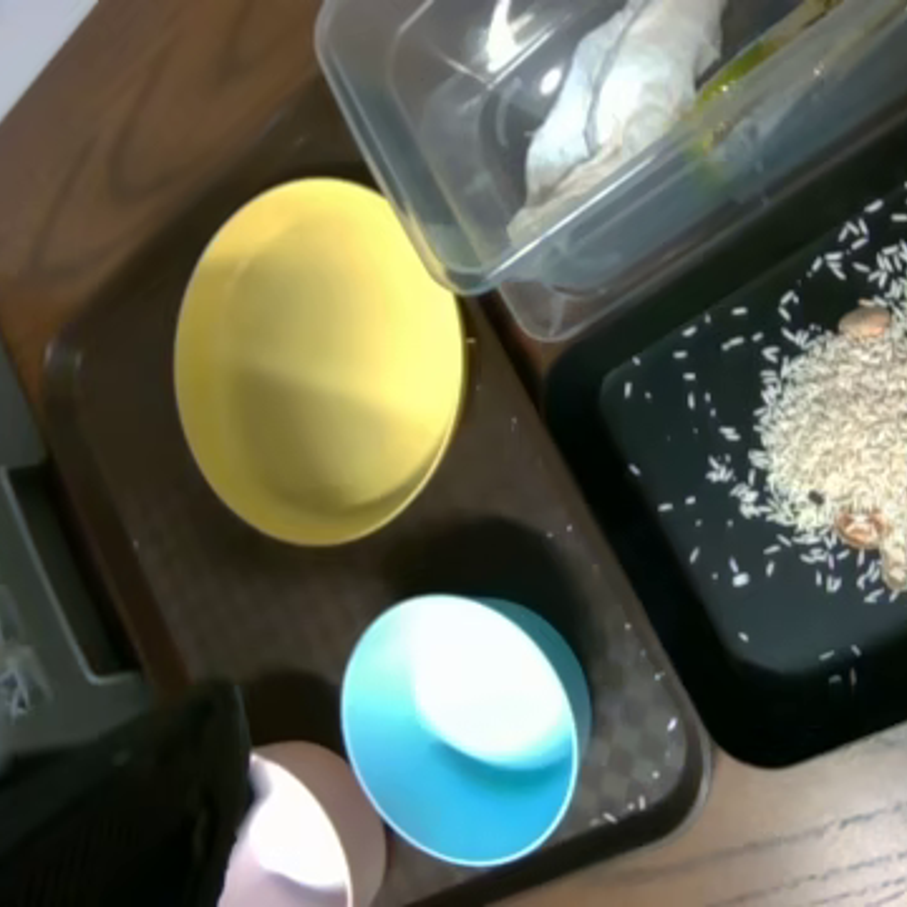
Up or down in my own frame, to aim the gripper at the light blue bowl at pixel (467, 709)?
Down.
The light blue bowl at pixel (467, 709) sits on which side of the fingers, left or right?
Left.
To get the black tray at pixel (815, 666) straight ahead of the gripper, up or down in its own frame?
Down.
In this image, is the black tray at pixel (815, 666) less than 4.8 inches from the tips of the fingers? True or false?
False.
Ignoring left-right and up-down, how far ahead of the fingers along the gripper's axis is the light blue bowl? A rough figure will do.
10 inches.
